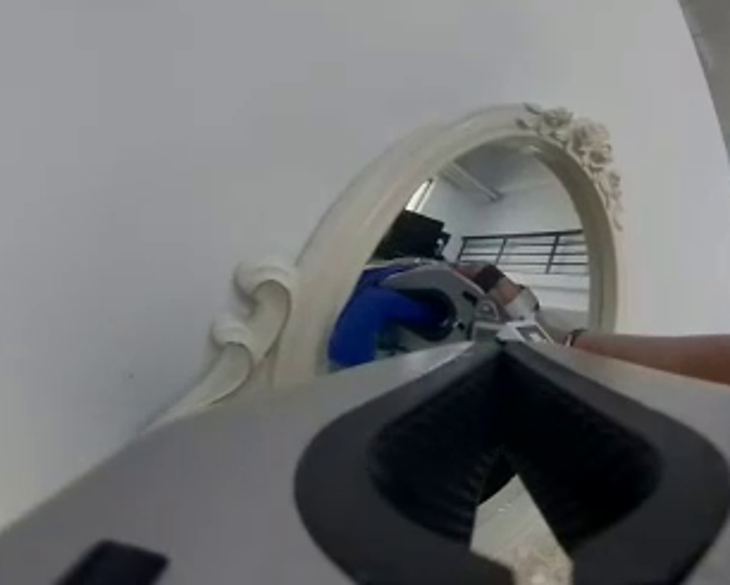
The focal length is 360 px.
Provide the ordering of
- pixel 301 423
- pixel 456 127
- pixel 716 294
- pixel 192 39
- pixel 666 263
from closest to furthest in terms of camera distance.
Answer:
1. pixel 301 423
2. pixel 192 39
3. pixel 456 127
4. pixel 666 263
5. pixel 716 294

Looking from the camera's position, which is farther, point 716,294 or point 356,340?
point 716,294

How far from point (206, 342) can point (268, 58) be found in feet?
0.899

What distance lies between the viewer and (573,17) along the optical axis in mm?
483

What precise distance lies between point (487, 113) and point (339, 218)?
228mm

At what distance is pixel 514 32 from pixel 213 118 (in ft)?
1.492

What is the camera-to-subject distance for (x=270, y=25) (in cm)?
31.9

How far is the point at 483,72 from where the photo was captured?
41.6 centimetres

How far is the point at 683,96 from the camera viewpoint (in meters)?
0.733

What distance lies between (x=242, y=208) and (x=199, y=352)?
13.4cm

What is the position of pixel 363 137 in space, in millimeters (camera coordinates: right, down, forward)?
(-8, -164, 375)

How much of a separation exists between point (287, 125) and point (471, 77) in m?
0.255

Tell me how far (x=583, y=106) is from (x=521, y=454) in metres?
0.651

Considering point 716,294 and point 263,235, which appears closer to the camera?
point 263,235

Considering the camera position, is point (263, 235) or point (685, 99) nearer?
point (263, 235)

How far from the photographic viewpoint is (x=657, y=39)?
650mm

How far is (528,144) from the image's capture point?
441 mm

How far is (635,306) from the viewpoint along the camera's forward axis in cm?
59.5

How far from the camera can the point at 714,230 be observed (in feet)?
2.817

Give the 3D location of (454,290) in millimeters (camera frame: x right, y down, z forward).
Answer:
(82, 0, 342)

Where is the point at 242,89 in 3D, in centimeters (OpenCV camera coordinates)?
(-13.1, -18.3, 32.6)

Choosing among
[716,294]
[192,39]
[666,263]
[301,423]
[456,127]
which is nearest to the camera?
[301,423]

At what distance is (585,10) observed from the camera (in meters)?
0.494
